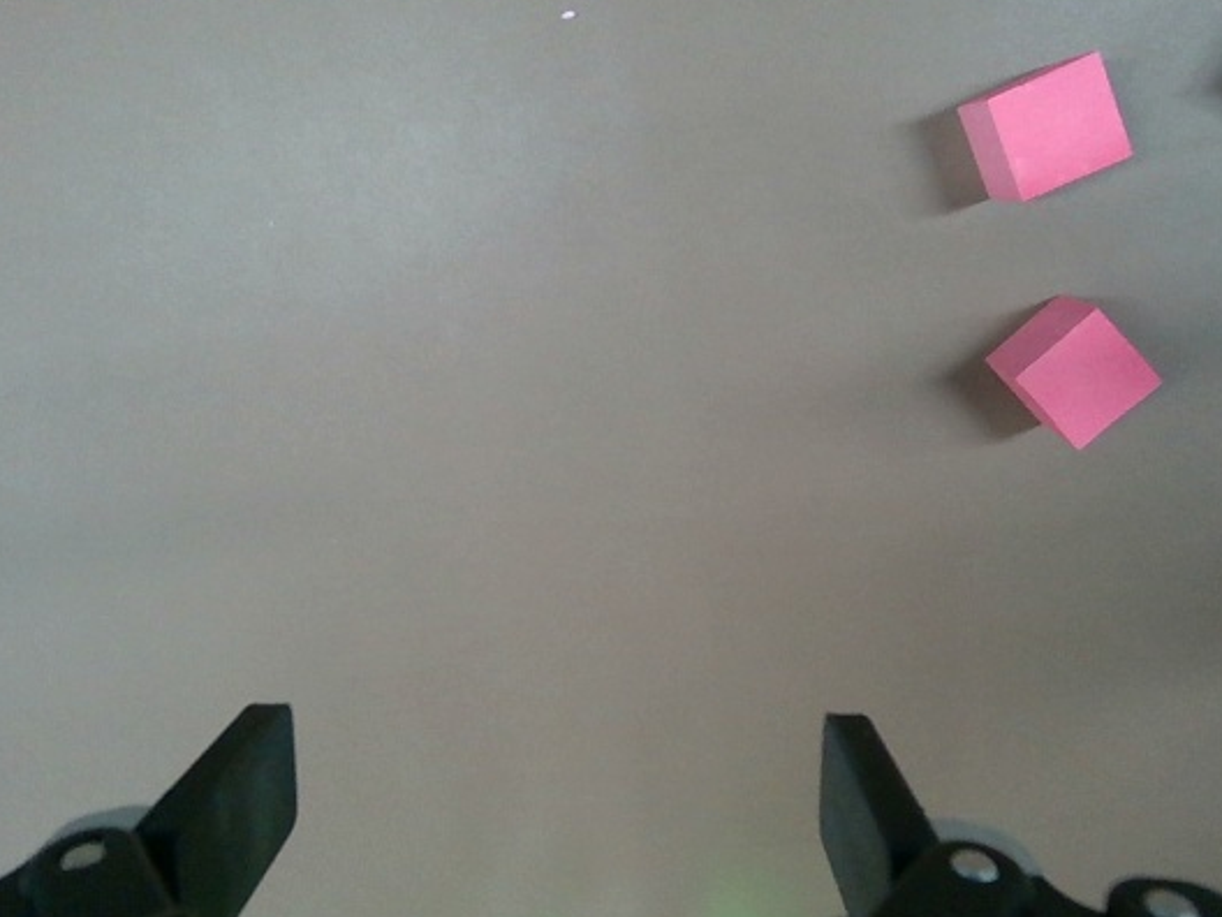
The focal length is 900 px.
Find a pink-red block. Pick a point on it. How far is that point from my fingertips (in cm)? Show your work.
Where the fingertips would meet: at (559, 759), depth ≈ 16.4 cm
Pink-red block: at (1068, 364), depth ≈ 50.9 cm
Forward = object depth - fingertip depth = 50.9 - 16.4 = 34.5 cm
Right of the fingertips ≈ 26.8 cm
Down from the fingertips ≈ -9.4 cm
Straight-line distance = √(forward² + right² + down²) = √(34.5² + 26.8² + (-9.4)²) = 44.7 cm
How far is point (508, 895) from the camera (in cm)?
70.5
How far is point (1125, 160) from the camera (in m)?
0.534
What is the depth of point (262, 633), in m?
0.664
